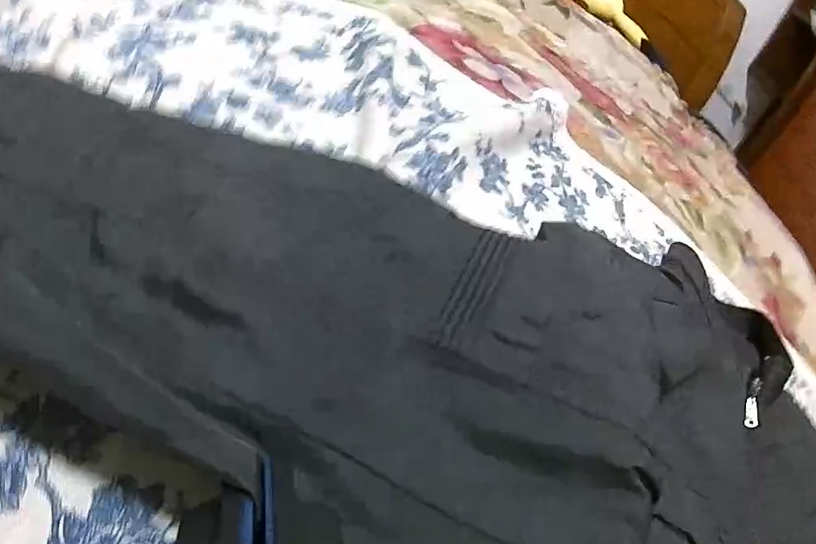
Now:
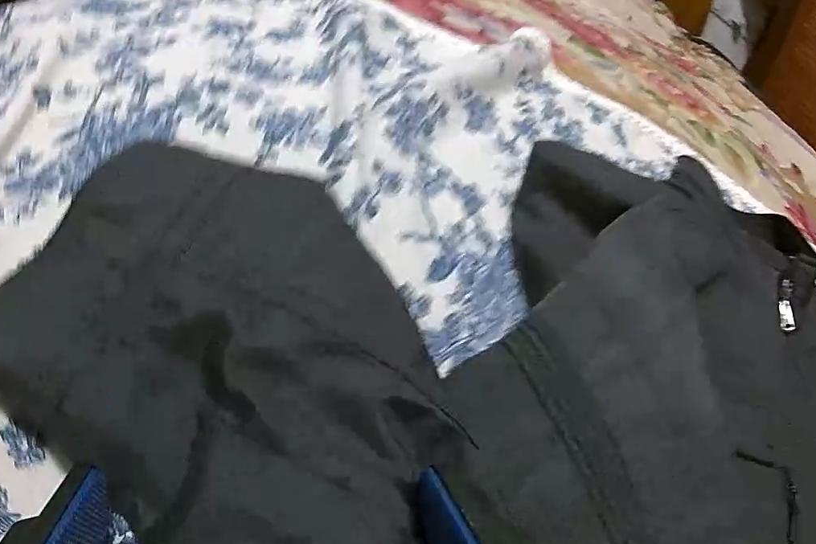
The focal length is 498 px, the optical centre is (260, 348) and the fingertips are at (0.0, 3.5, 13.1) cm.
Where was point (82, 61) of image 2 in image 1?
[94, 44]
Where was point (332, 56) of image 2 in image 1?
[357, 88]
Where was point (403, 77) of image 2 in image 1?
[425, 122]
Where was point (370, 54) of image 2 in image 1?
[395, 92]
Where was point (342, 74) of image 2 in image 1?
[369, 112]
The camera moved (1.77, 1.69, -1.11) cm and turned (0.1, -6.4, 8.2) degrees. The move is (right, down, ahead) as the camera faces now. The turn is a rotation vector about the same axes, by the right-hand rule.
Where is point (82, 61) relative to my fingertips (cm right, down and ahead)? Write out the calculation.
Same point in image 1: (94, 44)
Lens distortion: too large to triangulate
Estimated depth ~ 24.4 cm
Right of the camera ~ -10.5 cm
Down from the camera ~ -17.0 cm
Offset = (right, down, depth) - fingertips = (-10.5, -17.0, 24.4) - (0.0, 3.5, 13.1) = (-10.5, -20.5, 11.3) cm
Between the fingers? no
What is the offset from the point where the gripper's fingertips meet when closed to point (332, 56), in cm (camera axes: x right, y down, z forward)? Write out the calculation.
Same point in image 1: (357, 88)
Lens distortion: too large to triangulate
Estimated depth ~ 25.1 cm
Right of the camera ~ 4.2 cm
Down from the camera ~ -17.0 cm
Offset = (right, down, depth) - fingertips = (4.2, -17.0, 25.1) - (0.0, 3.5, 13.1) = (4.2, -20.5, 12.0) cm
Between the fingers? no
